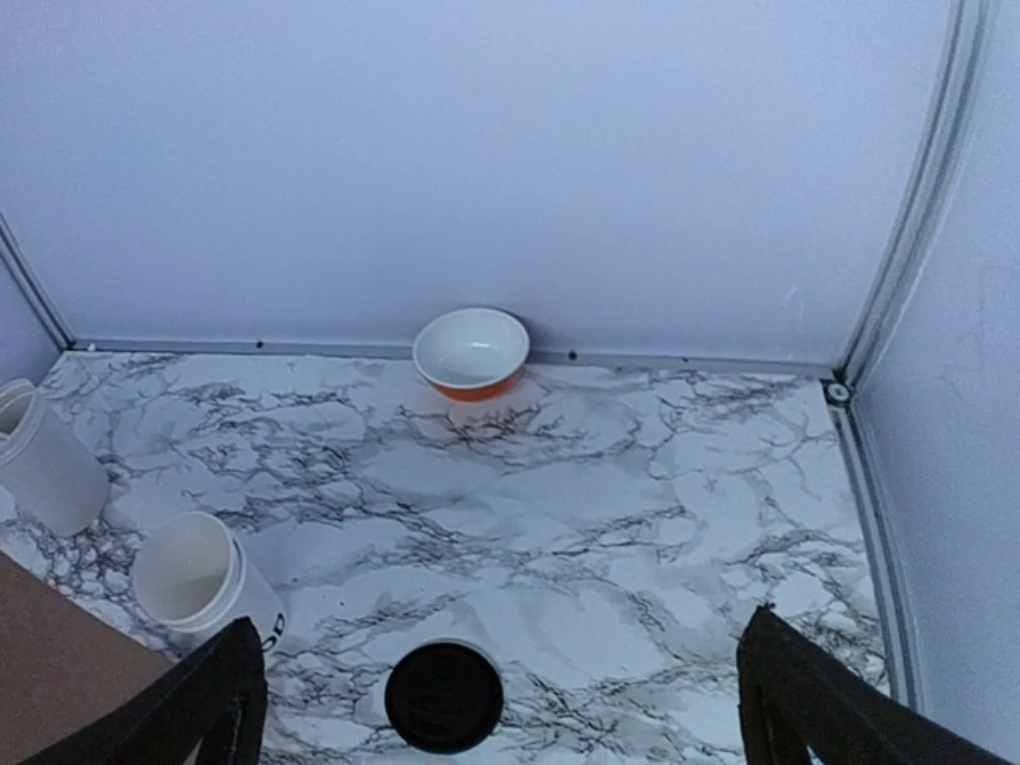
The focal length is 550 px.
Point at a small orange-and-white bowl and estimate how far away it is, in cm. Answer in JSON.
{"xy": [469, 354], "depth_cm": 58.9}
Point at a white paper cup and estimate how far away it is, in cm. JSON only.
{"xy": [196, 582], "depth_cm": 35.9}
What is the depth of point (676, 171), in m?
0.456
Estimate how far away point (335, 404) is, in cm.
59.1
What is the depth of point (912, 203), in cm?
40.4
